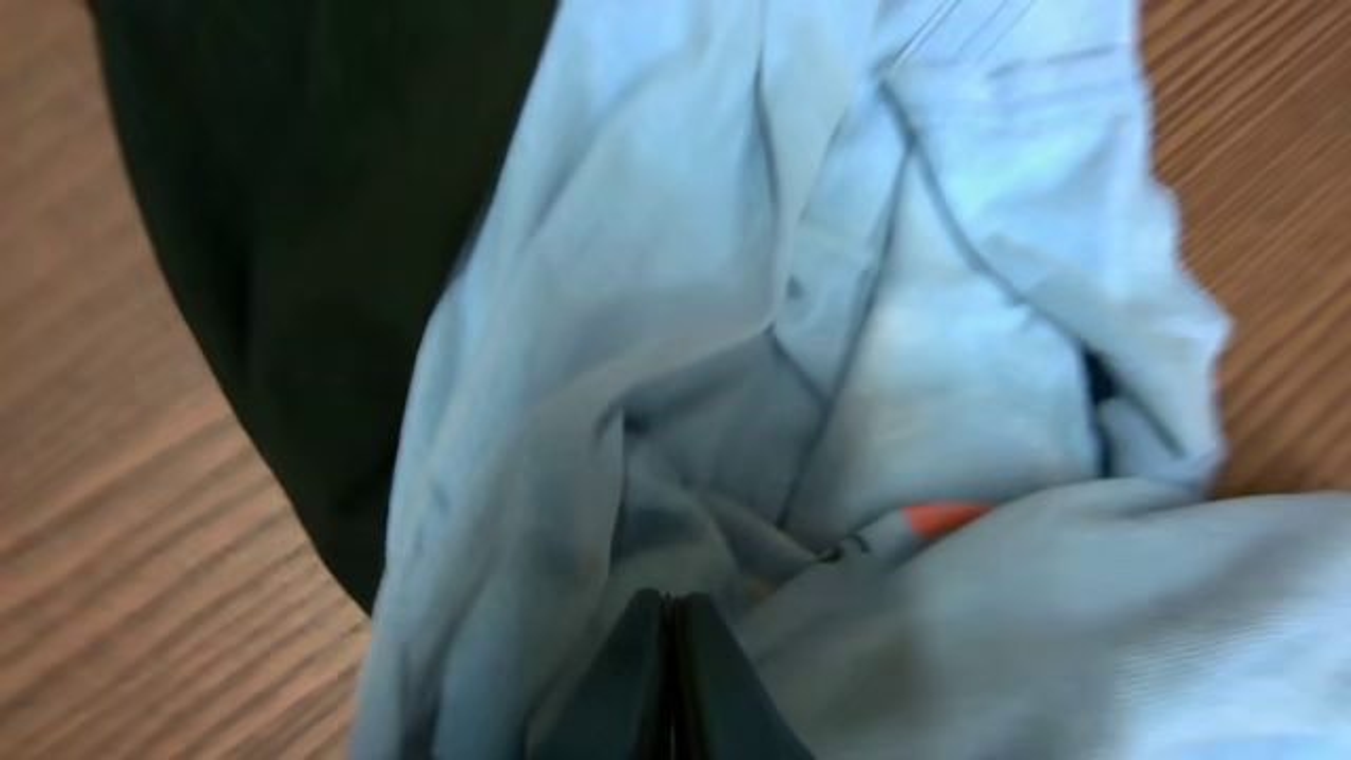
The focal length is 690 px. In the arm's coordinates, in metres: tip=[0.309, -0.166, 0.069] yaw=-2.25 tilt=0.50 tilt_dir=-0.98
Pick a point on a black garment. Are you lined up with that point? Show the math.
Black garment: pixel (275, 254)
Going straight down, the gripper lands at: (637, 566)
Offset right in the picture ≈ -0.072 m
Offset up in the picture ≈ 0.061 m
Picture right, in the arm's axes = (cos(yaw), sin(yaw)) = (cos(-2.25), sin(-2.25)) = (-0.628, -0.778)
Picture up, in the arm's axes = (-sin(yaw), cos(yaw)) = (0.778, -0.628)
Move = offset right × picture right + offset up × picture up = -0.072 × (-0.628, -0.778) + 0.061 × (0.778, -0.628) = (0.093, 0.018) m
Goal = tip + move = (0.309, -0.166) + (0.093, 0.018) = (0.402, -0.148) m
Length of the move = √(0.093² + 0.018²) = 0.095 m
Lined up (within 0.02 m)? 0.095 ≥ 0.02, so no
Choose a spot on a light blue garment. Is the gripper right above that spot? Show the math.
Light blue garment: pixel (950, 359)
Going straight down, the gripper lands at: (637, 566)
Offset right in the picture ≈ 0.079 m
Offset up in the picture ≈ 0.043 m
Picture right, in the arm's axes = (cos(yaw), sin(yaw)) = (cos(-2.25), sin(-2.25)) = (-0.628, -0.778)
Picture up, in the arm's axes = (-sin(yaw), cos(yaw)) = (0.778, -0.628)
Move = offset right × picture right + offset up × picture up = 0.079 × (-0.628, -0.778) + 0.043 × (0.778, -0.628) = (-0.016, -0.088) m
Goal = tip + move = (0.309, -0.166) + (-0.016, -0.088) = (0.293, -0.254) m
Length of the move = √((-0.016)² + (-0.088)²) = 0.089 m
Lined up (within 0.02 m)? 0.089 ≥ 0.02, so no
